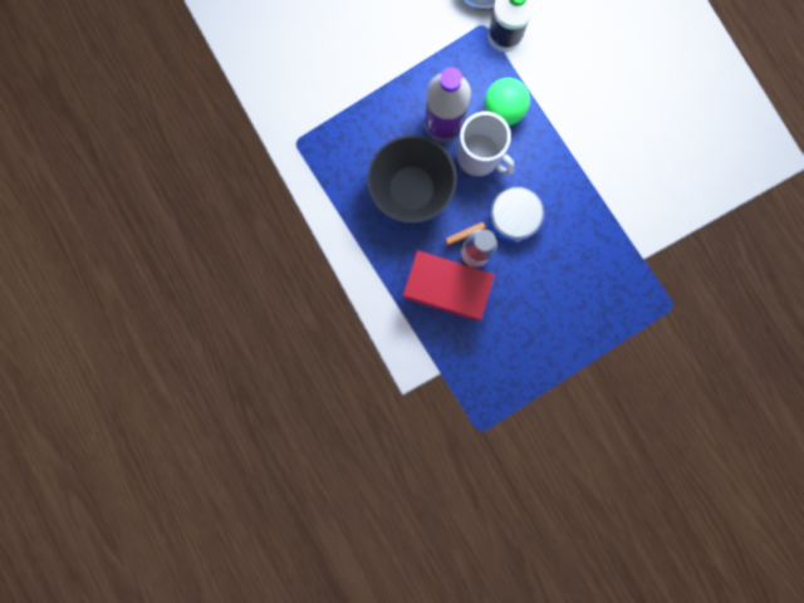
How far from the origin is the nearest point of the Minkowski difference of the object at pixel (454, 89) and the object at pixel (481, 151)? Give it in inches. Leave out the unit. 0.4
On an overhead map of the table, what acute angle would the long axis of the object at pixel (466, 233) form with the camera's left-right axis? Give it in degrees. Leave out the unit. 24
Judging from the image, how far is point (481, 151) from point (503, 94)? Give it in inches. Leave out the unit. 3.9
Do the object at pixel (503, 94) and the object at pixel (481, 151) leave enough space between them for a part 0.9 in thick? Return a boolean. False
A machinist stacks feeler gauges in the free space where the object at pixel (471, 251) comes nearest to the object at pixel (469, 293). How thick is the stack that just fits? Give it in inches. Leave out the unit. 0.3
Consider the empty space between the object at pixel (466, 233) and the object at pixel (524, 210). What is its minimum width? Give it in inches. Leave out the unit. 0.5
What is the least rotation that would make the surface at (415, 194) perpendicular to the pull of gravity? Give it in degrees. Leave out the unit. 0
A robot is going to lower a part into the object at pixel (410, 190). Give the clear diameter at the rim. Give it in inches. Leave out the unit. 5.2
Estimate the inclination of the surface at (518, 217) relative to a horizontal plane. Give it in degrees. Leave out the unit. 0
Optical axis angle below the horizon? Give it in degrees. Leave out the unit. 86
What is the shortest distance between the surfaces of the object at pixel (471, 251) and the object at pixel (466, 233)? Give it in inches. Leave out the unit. 0.3
